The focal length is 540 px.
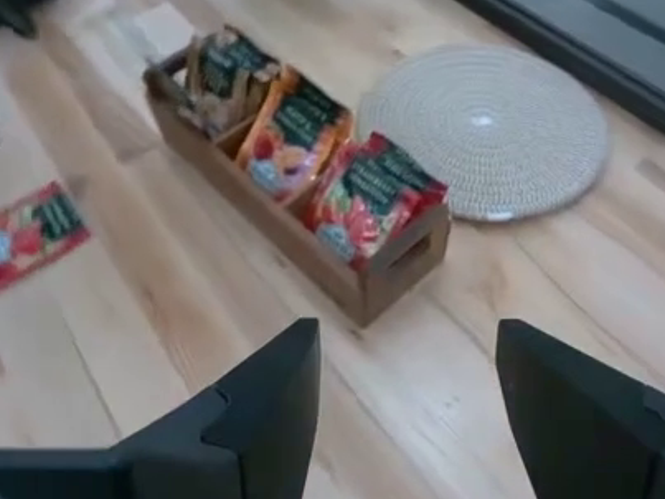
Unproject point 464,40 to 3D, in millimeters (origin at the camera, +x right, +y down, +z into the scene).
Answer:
(124, -196, 494)

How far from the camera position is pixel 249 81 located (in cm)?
38.1

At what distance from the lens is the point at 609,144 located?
1.349 ft

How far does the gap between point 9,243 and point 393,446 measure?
0.309 meters

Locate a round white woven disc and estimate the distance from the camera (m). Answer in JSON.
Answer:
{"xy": [484, 129], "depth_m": 0.420}

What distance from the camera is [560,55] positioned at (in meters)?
0.456

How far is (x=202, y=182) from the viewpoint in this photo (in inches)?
16.58

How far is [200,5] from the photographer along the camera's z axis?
0.554 metres

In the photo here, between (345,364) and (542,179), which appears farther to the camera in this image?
(542,179)

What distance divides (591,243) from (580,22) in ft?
5.718

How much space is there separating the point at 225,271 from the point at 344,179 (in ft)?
0.350

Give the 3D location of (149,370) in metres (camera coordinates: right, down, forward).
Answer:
(-0.114, 0.075, 0.339)

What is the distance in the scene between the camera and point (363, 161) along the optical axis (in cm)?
33.5

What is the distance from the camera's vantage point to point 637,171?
39.6 cm

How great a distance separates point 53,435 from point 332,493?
16.8 cm

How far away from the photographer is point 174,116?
39.5 centimetres

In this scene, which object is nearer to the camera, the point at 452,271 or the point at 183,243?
the point at 452,271
